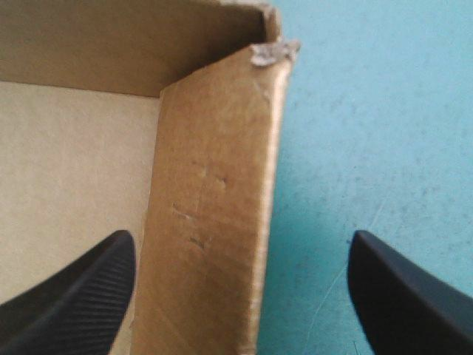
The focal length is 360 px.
if the hand moves 0.06 metres straight ahead, does it still fall short of the box seen at (x=142, y=105)
True or false?
True

In this wrist-cam shot, should you move up or down to point straight at the box seen at (x=142, y=105)? Tell me briefly.
Up, in its own frame.

What left-right shift would put the TCP in line with the box seen at (x=142, y=105)? Tell me briefly.
Close to 0.056 metres left.

